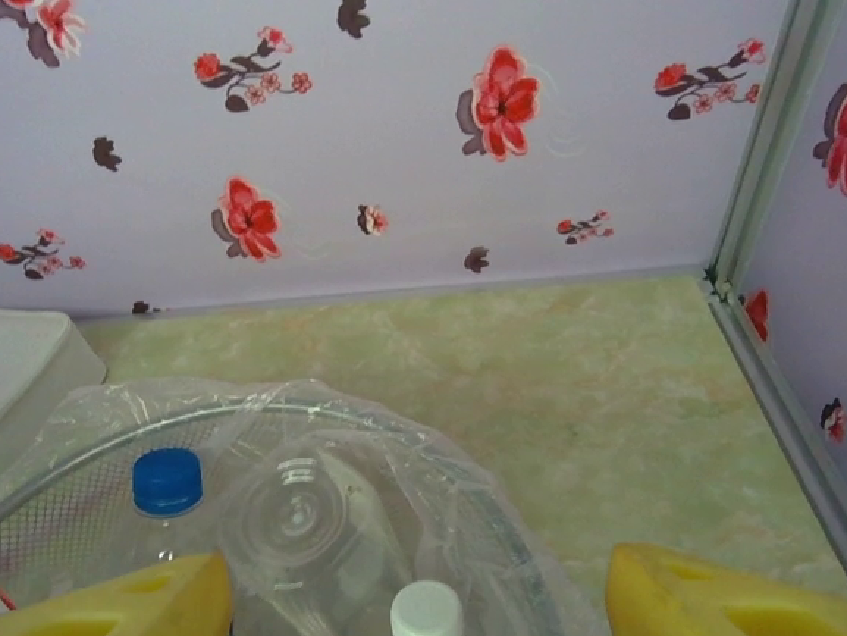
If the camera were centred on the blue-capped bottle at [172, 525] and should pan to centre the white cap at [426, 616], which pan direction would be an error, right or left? left
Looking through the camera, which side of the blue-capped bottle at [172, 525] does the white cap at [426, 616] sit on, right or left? right
